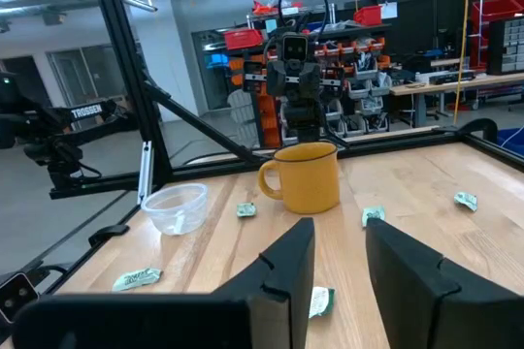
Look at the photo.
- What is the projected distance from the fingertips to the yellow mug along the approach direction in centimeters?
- 36 cm
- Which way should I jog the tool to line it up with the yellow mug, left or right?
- left
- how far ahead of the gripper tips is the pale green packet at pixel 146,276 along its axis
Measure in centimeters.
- 23 cm
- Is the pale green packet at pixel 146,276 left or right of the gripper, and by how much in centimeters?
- 22 cm to the left
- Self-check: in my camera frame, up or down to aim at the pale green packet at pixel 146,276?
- down
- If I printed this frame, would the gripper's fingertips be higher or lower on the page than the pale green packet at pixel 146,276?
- higher
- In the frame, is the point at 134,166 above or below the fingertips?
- above
